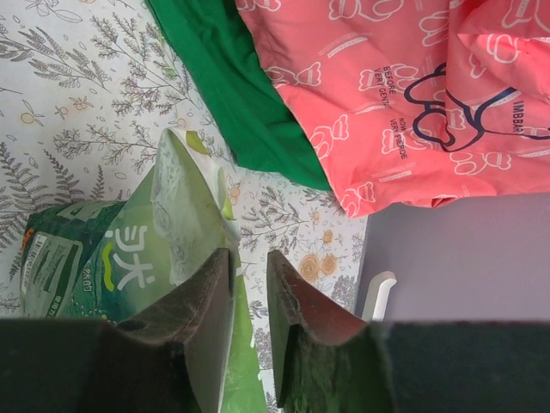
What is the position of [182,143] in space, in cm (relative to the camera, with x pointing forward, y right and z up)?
(15.0, -3.8, 2.6)

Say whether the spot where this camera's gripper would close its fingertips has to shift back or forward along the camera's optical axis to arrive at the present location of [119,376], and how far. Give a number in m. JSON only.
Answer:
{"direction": "back", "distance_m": 0.112}

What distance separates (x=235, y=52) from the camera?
390mm

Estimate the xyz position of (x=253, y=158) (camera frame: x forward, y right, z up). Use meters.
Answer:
(0.409, -0.024, 0.052)

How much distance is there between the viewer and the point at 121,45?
320mm

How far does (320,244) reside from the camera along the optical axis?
0.51 m

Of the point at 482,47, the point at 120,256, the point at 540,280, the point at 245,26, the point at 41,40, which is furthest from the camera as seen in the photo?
the point at 540,280

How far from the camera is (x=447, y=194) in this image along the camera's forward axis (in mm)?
493

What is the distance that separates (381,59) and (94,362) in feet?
1.39

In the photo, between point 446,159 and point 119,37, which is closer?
point 119,37

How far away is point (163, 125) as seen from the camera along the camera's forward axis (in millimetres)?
349

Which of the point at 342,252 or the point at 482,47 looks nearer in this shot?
the point at 482,47

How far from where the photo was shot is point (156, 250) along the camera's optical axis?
164 millimetres

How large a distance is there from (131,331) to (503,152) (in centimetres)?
47.5

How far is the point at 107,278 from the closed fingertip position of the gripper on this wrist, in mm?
78

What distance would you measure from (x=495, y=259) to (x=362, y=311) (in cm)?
19.7

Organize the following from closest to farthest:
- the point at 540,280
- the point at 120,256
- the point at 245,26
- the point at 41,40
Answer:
the point at 120,256, the point at 41,40, the point at 245,26, the point at 540,280

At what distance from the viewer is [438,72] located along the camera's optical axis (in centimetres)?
39.4

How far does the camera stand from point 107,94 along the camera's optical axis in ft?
1.02

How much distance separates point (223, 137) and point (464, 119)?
0.25 m

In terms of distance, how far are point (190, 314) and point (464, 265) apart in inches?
21.29

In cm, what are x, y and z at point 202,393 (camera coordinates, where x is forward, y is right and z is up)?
(7.4, -1.5, -3.8)

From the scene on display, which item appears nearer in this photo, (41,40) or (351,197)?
(41,40)

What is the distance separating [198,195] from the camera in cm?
14.8

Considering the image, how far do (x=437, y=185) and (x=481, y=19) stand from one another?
0.24 meters

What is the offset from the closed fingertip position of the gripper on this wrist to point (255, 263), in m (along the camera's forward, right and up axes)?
(0.280, -0.012, -0.046)

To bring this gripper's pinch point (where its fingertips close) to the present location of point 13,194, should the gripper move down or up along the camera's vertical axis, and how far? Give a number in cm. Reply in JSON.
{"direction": "up", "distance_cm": 2.9}
